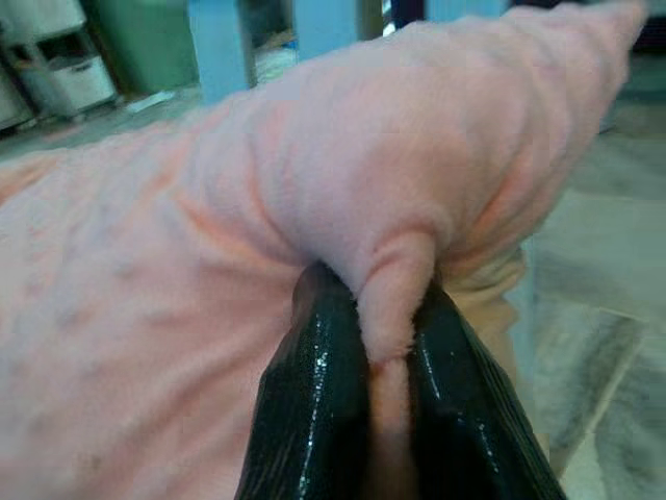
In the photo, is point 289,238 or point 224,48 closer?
point 289,238

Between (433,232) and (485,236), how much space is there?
0.034 m

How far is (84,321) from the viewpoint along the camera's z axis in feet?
0.344

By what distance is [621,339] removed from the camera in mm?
595

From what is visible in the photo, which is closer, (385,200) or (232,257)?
(385,200)

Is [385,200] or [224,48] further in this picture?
[224,48]

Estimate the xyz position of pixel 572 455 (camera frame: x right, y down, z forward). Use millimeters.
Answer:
(276, 241, 493)

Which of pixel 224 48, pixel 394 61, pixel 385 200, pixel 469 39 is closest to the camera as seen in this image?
pixel 385 200

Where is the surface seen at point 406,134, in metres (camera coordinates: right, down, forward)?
(0.013, -0.020, 0.077)

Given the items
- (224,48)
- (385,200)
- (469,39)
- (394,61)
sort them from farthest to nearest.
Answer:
(224,48) → (469,39) → (394,61) → (385,200)

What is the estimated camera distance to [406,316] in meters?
0.066

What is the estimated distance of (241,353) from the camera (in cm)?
10.1

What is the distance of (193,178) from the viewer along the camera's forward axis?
0.112 meters

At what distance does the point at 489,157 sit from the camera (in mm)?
91

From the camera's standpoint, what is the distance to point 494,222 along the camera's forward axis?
10.0 centimetres

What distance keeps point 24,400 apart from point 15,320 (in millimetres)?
23

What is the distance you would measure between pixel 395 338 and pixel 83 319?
83 mm

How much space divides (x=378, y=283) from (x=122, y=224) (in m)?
0.084

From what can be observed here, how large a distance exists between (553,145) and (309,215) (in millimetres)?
69

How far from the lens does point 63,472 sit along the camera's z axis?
3.66 inches

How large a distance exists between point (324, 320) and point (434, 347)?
0.056ft

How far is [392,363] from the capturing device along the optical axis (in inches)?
2.54

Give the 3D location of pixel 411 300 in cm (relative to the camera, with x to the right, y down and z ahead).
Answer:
(1.2, 0.8, 6.7)
